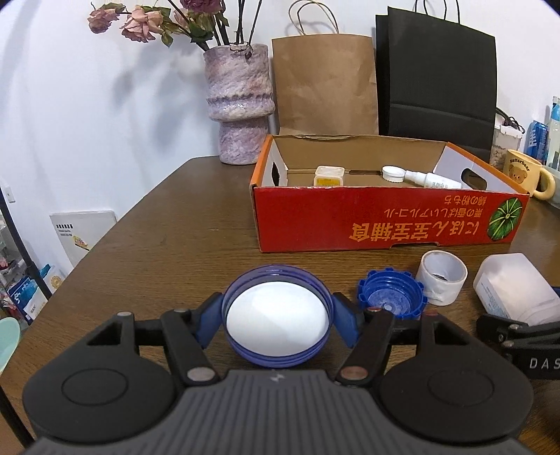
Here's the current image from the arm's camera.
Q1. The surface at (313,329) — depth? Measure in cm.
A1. 13.7 centimetres

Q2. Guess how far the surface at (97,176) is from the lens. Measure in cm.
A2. 69.9 centimetres

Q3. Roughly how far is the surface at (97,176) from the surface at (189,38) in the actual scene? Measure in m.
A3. 0.530 metres

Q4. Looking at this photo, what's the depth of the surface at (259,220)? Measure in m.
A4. 0.242 metres

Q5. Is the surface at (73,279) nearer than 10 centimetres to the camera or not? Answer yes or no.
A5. No

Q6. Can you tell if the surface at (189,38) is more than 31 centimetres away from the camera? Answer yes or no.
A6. Yes

